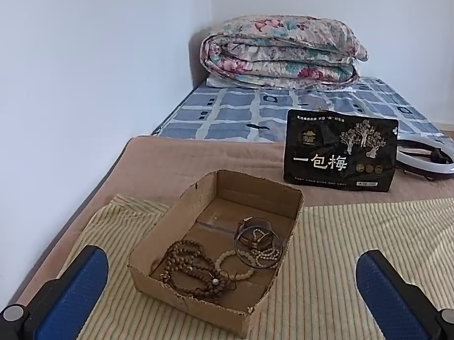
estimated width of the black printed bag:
15.1 cm
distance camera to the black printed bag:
58.4 cm
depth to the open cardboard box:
39.3 cm
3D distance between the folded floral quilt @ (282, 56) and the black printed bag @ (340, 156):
81.6 cm
